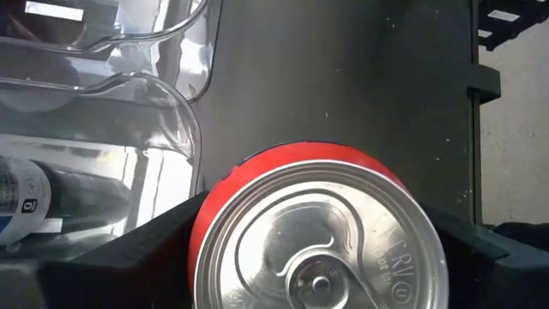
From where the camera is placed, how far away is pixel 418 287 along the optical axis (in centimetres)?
6.7

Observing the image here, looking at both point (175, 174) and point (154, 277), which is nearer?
point (154, 277)

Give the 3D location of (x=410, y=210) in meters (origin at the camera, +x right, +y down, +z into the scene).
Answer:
(0.033, 0.013, 0.068)

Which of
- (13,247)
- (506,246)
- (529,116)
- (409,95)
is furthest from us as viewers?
(529,116)

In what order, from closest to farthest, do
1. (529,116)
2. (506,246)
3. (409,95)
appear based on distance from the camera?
(506,246) → (409,95) → (529,116)

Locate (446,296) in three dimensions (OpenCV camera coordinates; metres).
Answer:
(0.041, 0.034, 0.067)

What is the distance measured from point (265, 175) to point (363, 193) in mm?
24

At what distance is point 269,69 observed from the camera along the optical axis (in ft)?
0.709

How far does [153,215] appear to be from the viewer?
7.47 inches

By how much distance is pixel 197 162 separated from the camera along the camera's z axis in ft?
0.651

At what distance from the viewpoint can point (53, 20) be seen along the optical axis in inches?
7.86

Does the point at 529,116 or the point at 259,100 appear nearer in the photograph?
the point at 259,100

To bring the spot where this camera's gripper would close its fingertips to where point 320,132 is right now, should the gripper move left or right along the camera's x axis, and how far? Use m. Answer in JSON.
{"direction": "right", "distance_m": 0.023}

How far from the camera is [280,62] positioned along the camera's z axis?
0.218 m

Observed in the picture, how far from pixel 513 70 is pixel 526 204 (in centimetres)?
59.5

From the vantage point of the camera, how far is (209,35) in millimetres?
214

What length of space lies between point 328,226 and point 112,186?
0.175 m

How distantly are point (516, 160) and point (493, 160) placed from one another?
0.113 metres

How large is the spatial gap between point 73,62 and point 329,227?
0.223 meters

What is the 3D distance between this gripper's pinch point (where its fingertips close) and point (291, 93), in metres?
0.126

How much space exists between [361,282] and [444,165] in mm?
196

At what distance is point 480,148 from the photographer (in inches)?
9.06

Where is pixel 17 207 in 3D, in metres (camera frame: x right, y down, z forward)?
(-0.137, 0.026, 0.145)

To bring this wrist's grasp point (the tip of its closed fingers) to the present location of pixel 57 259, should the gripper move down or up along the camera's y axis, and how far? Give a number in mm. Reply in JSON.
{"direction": "down", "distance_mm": 47}

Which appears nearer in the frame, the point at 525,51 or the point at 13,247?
the point at 13,247

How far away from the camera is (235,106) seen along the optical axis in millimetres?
208

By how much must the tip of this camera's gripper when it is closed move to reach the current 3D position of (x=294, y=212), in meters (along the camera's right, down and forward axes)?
(-0.006, -0.006, -0.043)
